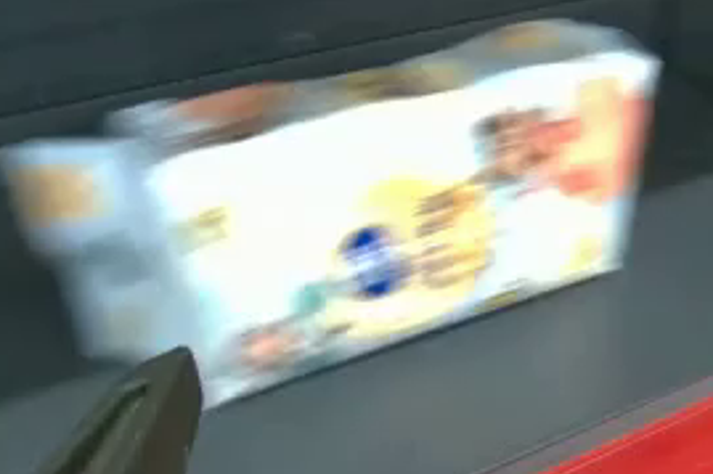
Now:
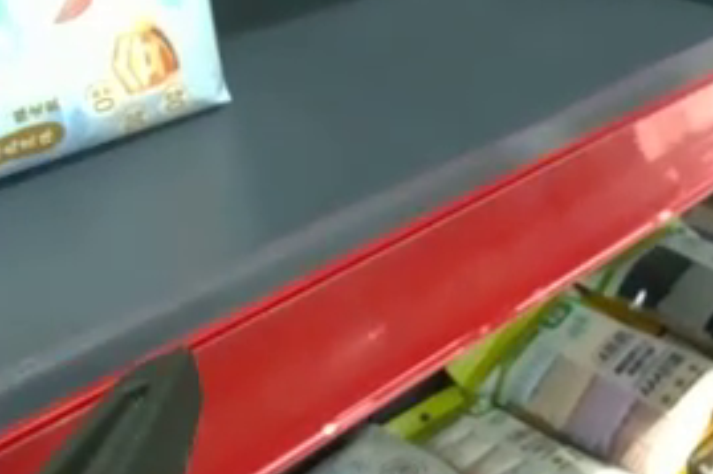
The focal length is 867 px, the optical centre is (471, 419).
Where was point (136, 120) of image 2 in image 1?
[564, 285]
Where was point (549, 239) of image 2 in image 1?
out of view
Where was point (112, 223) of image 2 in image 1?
[557, 361]
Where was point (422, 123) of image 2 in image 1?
out of view
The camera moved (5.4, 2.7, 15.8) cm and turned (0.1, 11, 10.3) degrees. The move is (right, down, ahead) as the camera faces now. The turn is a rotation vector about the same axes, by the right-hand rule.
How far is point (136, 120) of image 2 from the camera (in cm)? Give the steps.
Match in image 1: (564, 285)
Lens distortion: small
Corrected for the turn = (564, 285) rotated by (-0.1, -11, -10.3) degrees = (373, 287)
Parallax in x = 373 − 136 = 237 px
Pixels from centre = 373 − 471 = -98 px
Depth = (focal length × move right − pixels from centre × move ahead) ÷ parallax = (867 × 5.4 − (-98) × 15.8) ÷ 237 = (4681.8 − (-1548.4)) ÷ 237 = 6230.2 ÷ 237 = 26.3 cm
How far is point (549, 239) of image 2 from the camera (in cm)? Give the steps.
Match in image 1: out of view, so can't triangulate
Depth by eye ≈ 27.0 cm
